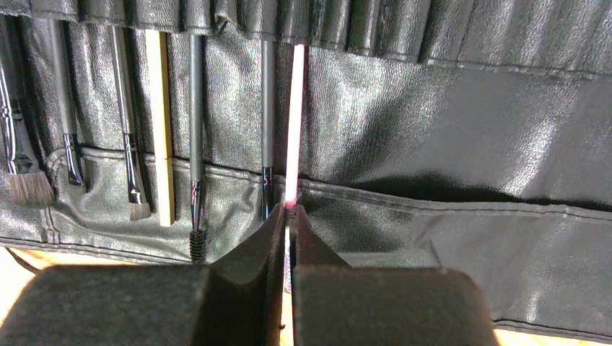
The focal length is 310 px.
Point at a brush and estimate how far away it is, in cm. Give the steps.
Location: (136, 194)
Edges: (119, 27), (140, 218)
Span in pixels = √((140 − 119)² + (218 − 27)²) = 192 px
True span ≈ 9.7 cm
Depth = focal length × true span ÷ span in pixels = 310 × 9.7 ÷ 192 = 15.7 cm
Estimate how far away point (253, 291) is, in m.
0.04
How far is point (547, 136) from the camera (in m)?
0.13
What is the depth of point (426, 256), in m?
0.15
